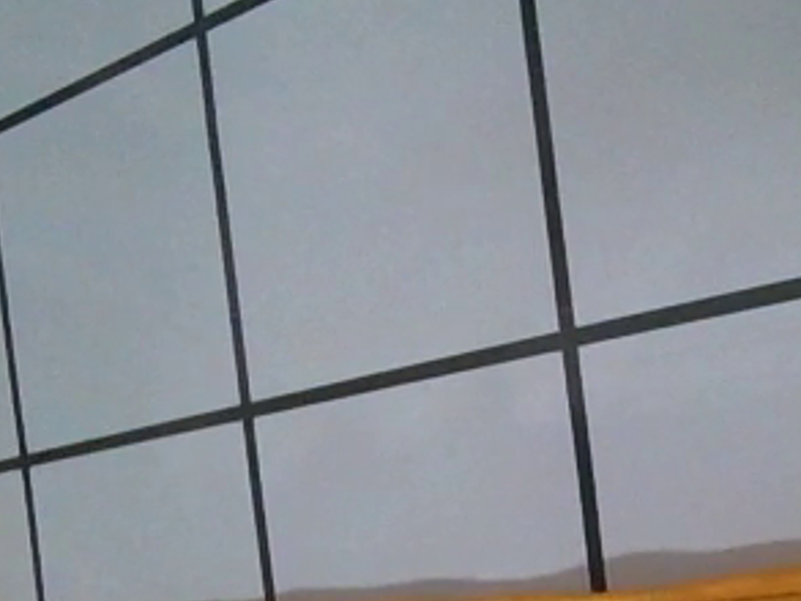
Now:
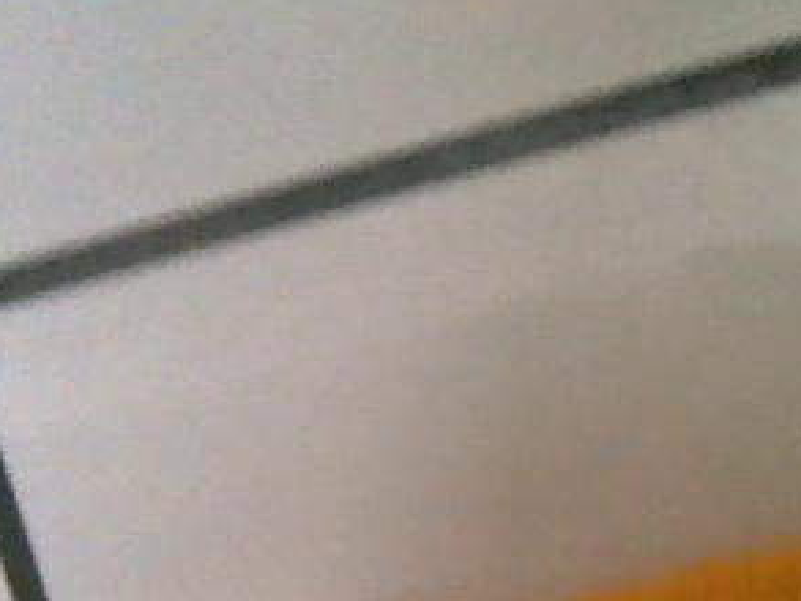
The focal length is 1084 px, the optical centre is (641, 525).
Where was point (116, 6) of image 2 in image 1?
out of view
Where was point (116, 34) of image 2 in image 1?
out of view
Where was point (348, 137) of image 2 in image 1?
out of view
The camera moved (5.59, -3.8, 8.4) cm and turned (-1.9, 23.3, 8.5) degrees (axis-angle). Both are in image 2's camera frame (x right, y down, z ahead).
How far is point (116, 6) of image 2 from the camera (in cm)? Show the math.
Match in image 1: out of view, so can't triangulate
Depth ≈ 10.0 cm
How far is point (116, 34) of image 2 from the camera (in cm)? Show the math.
Match in image 1: out of view, so can't triangulate
Depth ≈ 10.0 cm
